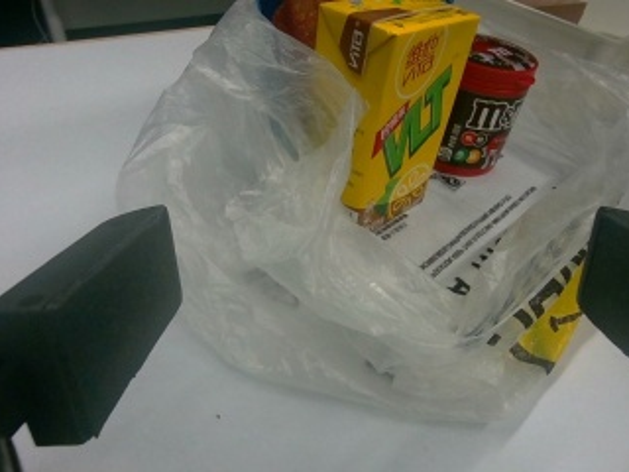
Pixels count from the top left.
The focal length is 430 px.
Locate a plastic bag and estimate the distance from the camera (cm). x=258, y=227, 13.8 centimeters
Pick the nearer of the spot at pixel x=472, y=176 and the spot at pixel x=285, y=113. spot at pixel x=285, y=113
